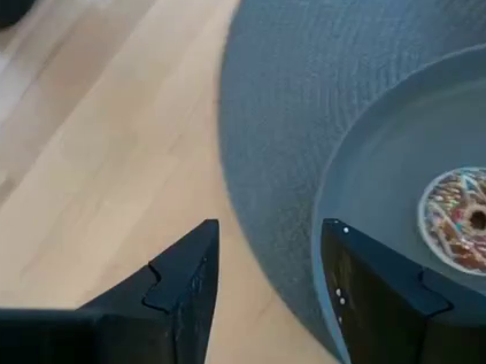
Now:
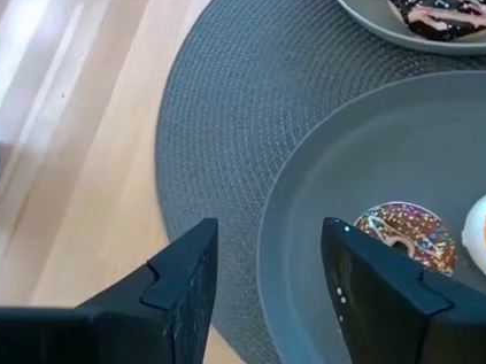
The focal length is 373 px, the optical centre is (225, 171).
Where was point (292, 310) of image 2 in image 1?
hidden
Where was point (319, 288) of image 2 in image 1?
[374, 230]
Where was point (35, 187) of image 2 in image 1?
[81, 24]
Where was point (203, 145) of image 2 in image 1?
[291, 39]
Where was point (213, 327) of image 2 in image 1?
[242, 231]
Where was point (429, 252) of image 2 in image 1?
out of view
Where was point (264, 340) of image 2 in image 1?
[294, 260]
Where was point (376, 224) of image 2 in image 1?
[469, 186]
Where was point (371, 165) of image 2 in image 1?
[478, 124]
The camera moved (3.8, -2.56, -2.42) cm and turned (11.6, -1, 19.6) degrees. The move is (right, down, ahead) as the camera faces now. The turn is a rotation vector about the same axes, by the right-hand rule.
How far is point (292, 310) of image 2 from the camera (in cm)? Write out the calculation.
In image 1: hidden, so can't triangulate
Depth: about 20.1 cm
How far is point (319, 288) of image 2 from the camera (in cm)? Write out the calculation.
In image 1: (374, 230)
Lens distortion: small
Corrected for the turn = (374, 230) rotated by (-11.6, 1, -19.6) degrees = (412, 252)
Shift in x = 412 - 319 = 93 px
Pixels from centre = 412 - 225 = 187 px
Depth = (focal length * move right - pixels from centre * move ahead) / shift = (373 * 3.8 - 187 * (-2.42)) / 93 = (1417.4 - (-452.54)) / 93 = 1869.94 / 93 = 20.1 cm
